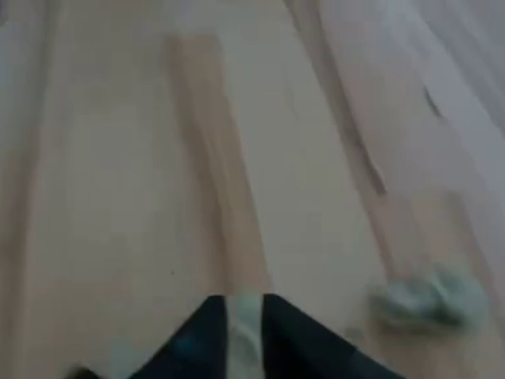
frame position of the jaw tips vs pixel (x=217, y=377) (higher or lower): higher
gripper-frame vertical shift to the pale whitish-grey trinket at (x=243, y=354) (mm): down: 30
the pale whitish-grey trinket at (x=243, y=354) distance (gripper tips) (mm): 40
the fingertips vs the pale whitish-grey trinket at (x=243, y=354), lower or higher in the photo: higher
